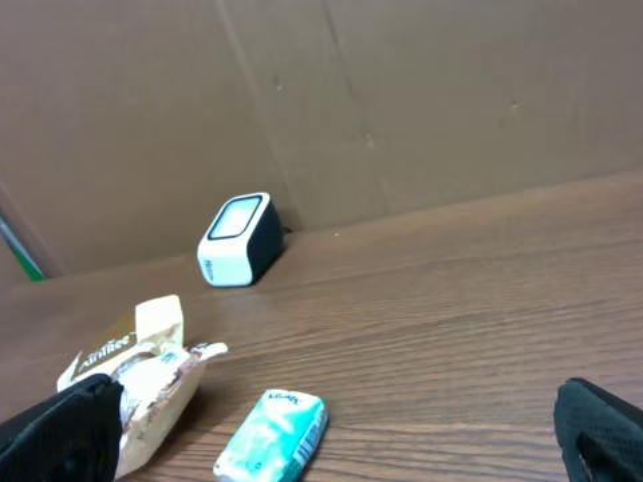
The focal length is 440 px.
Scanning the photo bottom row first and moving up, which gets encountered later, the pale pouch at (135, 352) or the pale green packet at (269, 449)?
the pale pouch
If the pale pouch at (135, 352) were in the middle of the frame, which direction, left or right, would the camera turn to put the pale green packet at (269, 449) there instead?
right
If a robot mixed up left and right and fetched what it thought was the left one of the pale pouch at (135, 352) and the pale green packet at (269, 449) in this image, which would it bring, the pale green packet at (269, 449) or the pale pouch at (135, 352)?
the pale green packet
